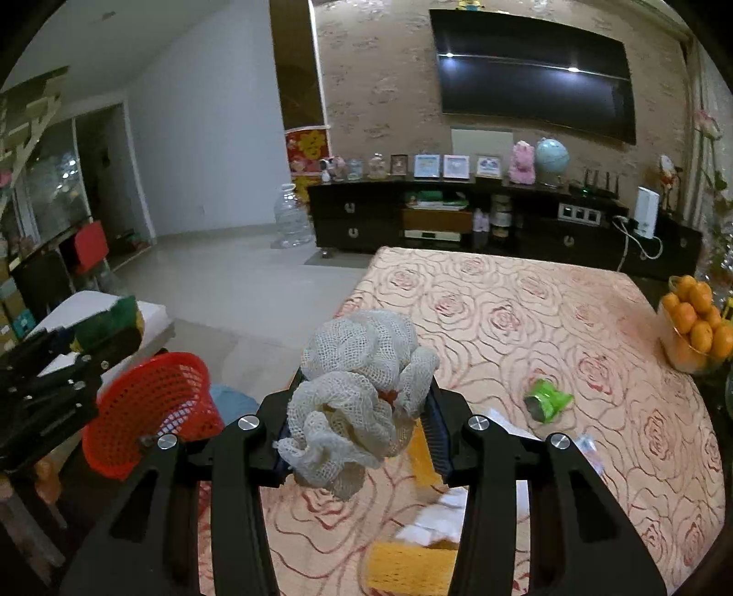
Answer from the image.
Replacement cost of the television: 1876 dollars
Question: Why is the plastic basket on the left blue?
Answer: It isn't blue; it's red.

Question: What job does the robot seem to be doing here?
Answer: Tidying up a cluttered table

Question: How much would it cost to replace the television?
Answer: 1876 dollars

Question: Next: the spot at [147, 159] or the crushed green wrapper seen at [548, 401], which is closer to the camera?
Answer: The crushed green wrapper seen at [548, 401].

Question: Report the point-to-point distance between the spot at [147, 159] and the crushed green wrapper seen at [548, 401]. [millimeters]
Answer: Roughly 3794 millimetres.

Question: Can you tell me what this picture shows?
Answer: A black gripper holds a bunched-up whitish mesh cloth over a table with a rose-patterned cover, in a living room with a wall-mounted TV and a dark cabinet.

